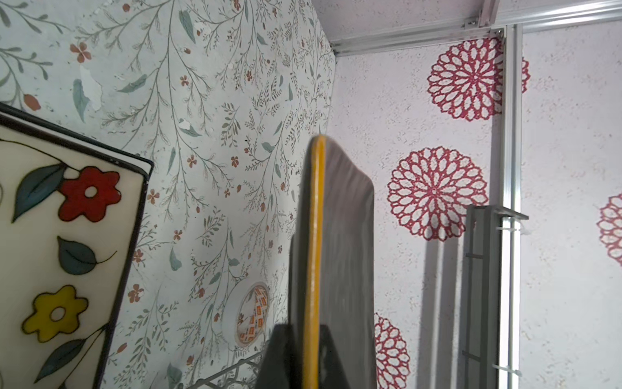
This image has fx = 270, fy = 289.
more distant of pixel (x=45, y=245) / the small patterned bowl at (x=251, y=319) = small patterned bowl at (x=251, y=319)
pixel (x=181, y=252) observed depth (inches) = 12.9
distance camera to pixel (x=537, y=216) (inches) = 22.1
